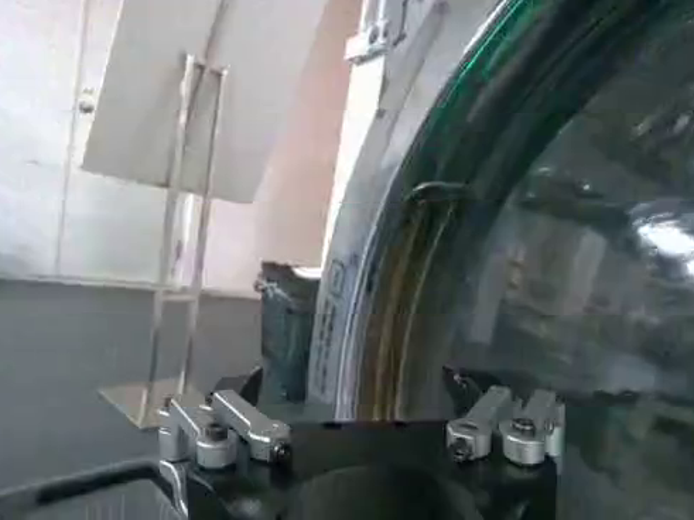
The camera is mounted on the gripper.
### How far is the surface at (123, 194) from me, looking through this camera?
3.03 meters

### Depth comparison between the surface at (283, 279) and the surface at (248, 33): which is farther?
the surface at (283, 279)

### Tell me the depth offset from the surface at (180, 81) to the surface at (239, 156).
0.19 meters

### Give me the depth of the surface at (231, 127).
1.43 meters

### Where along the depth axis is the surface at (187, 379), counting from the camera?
1.49 meters

